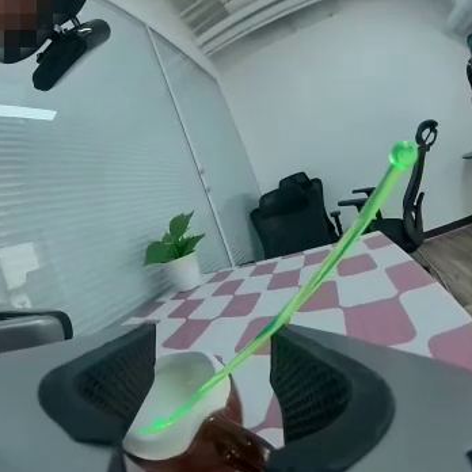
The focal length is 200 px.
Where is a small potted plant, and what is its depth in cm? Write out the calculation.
Pixel: (175, 252)
Edge pixels: (172, 282), (175, 217)
Span in the image = sqrt((175 - 172)**2 + (282 - 217)**2) = 65 px
Physical span ~ 19.6 cm
Distance from the camera = focal length * physical span / span in the image = 200 * 19.6 / 65 = 60.3 cm
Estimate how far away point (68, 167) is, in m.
0.507
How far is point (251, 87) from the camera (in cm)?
209.0
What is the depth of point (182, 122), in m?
1.103
